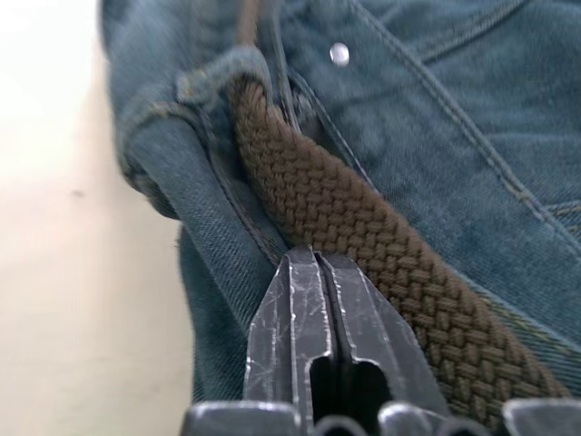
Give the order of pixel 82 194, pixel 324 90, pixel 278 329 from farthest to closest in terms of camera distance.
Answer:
pixel 82 194 > pixel 324 90 > pixel 278 329

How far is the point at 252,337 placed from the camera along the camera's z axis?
62 mm

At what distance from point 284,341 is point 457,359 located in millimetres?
41

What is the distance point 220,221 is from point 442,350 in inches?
2.54

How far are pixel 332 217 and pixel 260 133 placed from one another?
0.117ft

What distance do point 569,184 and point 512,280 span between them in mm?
36

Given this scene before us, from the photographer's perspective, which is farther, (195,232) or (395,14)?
(395,14)

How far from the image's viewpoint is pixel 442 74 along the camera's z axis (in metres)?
0.135

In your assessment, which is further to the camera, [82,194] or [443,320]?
[82,194]

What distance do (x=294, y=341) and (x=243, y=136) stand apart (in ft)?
0.236

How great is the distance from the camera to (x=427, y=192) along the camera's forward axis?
11.5 centimetres

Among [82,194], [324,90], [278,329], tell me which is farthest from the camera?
[82,194]

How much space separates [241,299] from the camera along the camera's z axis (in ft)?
0.298

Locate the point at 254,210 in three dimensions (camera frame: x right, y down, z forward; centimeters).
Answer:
(-1.1, -0.2, 11.1)

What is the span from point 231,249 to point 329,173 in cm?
3.5

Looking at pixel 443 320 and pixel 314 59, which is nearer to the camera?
pixel 443 320

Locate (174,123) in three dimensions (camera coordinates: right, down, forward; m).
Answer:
(-0.035, -0.028, 0.108)

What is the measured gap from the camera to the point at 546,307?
101 millimetres

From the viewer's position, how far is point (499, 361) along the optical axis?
0.076m

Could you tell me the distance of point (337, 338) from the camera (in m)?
0.063

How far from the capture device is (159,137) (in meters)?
0.106

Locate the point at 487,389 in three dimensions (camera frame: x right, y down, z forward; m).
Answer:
(0.041, 0.036, 0.074)

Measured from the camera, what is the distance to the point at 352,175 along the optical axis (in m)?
0.103
